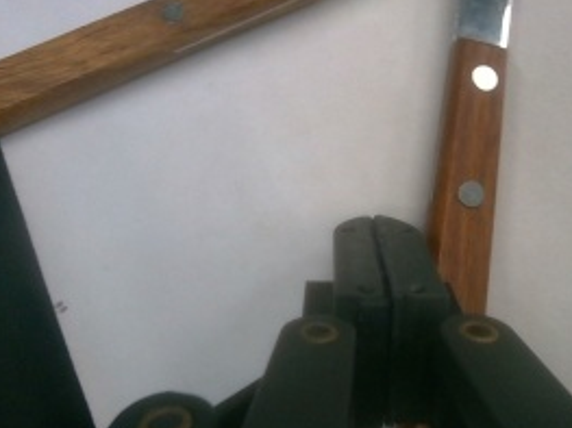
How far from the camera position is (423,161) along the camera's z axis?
114mm

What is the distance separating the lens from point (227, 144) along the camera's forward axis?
0.124 m

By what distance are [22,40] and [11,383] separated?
0.305 feet

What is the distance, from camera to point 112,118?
0.131 metres

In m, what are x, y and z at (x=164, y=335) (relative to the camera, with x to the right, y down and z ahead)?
(-0.030, 0.030, 0.119)

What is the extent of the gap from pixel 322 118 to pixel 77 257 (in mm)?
72

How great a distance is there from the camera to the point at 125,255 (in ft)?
0.406

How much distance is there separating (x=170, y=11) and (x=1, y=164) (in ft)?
0.223

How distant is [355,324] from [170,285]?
2.44 inches

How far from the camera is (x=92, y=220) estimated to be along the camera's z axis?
12.7 centimetres

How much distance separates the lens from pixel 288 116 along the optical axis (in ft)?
0.400

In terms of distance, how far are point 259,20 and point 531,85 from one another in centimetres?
7.0

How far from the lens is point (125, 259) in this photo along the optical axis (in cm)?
12.4

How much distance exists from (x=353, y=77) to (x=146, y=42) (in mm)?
52

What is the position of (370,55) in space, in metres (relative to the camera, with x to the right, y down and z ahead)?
(0.022, -0.041, 0.120)

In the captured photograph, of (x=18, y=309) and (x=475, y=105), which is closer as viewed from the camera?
(x=475, y=105)

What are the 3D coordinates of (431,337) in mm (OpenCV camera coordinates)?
(22, 19, 70)

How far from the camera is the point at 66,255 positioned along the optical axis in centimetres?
12.7

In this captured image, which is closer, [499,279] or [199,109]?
[499,279]

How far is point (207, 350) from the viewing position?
11.6 cm
